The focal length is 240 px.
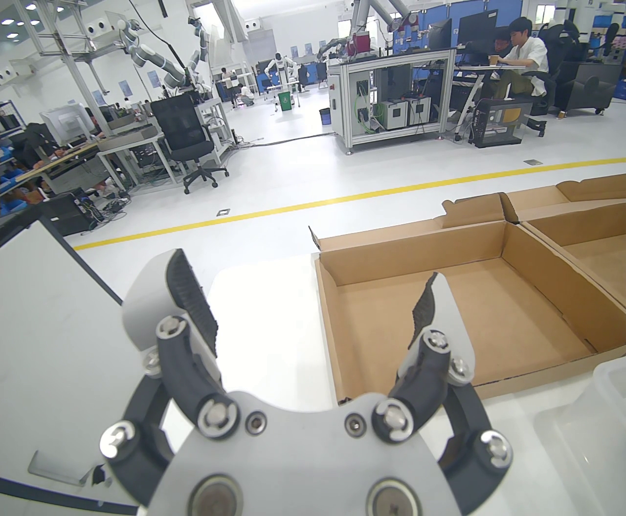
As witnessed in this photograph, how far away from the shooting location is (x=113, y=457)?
5.4cm

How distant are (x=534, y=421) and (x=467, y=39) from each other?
3.650 m

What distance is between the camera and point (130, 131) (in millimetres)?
3090

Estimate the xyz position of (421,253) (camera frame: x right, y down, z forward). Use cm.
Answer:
(19.3, -1.3, 38.6)

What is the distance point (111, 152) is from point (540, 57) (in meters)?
5.163

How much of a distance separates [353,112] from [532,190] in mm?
2665

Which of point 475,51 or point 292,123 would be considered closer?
point 475,51

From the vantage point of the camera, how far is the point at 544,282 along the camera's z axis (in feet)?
1.021

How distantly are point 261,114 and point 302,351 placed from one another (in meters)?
6.144

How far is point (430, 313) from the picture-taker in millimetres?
95

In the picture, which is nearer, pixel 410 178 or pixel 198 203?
pixel 410 178

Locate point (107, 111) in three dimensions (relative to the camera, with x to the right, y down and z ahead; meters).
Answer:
(-3.119, -2.375, 3.431)

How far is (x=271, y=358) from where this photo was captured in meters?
0.335

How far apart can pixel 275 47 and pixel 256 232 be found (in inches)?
216.67

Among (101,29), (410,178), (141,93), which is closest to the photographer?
(410,178)

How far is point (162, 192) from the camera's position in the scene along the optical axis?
3.089 meters

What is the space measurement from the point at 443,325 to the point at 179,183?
3810 mm

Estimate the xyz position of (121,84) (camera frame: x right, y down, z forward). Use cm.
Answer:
(-306.3, -295.3, 359.7)

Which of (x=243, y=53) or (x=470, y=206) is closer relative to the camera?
(x=470, y=206)

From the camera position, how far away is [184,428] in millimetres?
273

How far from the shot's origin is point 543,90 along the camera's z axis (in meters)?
2.268

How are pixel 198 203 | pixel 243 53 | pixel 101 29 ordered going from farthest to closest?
pixel 243 53 → pixel 101 29 → pixel 198 203

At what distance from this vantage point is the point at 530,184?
5.932ft
